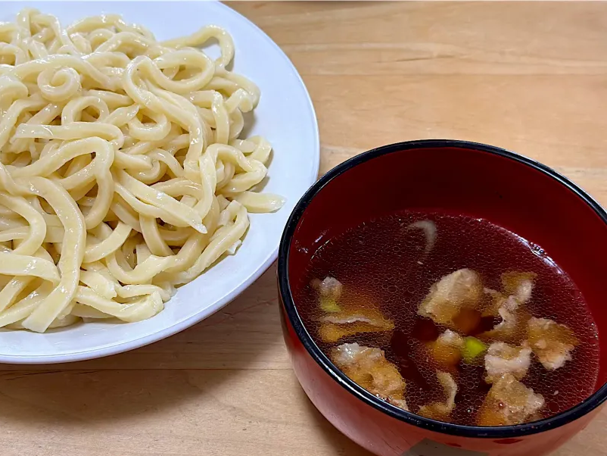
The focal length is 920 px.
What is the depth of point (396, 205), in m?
0.38
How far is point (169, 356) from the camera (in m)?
0.39
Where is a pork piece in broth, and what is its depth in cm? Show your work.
Location: (371, 372)
Edge pixels: (337, 346), (407, 404)
Span in pixels = sqrt((407 - 337)^2 + (404 - 346)^2) = 91 px
Physical span ≈ 3.2 cm
Distance = focal length * physical span / span in pixels = 920 * 3.2 / 91 = 32.4 cm
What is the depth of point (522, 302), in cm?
34.5
